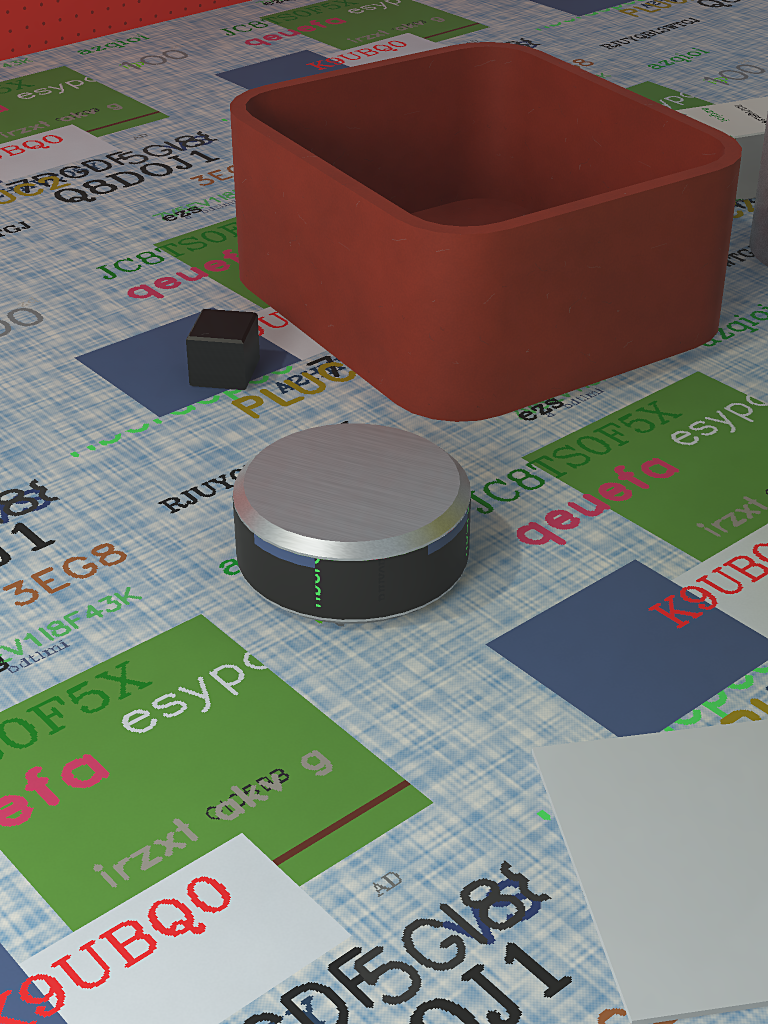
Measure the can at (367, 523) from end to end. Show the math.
Actual size ≈ 8.2 cm
Opposite edges: (234, 523), (469, 523)
Size in the image = 469 - 234 = 235 px
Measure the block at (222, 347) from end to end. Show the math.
Actual size ≈ 3.5 cm
Opposite edges: (220, 387), (225, 310)
Size in the image = √((225 - 220)² + (387 - 310)²) = 77 px
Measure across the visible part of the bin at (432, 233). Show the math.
Actual size ≈ 23.0 cm
Opposite edges: (238, 245), (732, 216)
Size in the image = √((732 - 238)² + (245 - 216)²) = 495 px
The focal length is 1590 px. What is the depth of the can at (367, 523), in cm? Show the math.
Distance from the camera = focal length · actual size / size in the image = 1590 · 8.2 / 235 = 55.5 cm
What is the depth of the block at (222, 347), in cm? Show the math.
Distance from the camera = focal length · actual size / size in the image = 1590 · 3.5 / 77 = 72.3 cm
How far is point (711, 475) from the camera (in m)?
0.632
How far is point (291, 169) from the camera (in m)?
0.692
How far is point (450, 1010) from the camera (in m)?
0.418
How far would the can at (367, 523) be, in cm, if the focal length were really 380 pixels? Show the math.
Distance from the camera = focal length · actual size / size in the image = 380 · 8.2 / 235 = 13.3 cm
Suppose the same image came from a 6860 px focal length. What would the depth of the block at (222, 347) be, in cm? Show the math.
Distance from the camera = focal length · actual size / size in the image = 6860 · 3.5 / 77 = 311.8 cm
